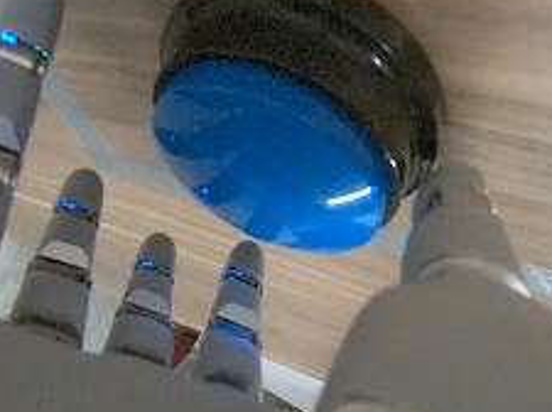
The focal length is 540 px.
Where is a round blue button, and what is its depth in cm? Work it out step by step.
Location: (271, 155)
Edges: (157, 100), (383, 213)
Apparent span = √((383 - 157)² + (213 - 100)²) = 253 px
Physical span ≈ 6.6 cm
Depth = focal length · physical span / apparent span = 540 · 6.6 / 253 = 14.1 cm
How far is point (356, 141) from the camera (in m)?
0.13
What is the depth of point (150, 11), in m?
0.17
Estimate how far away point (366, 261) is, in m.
0.24
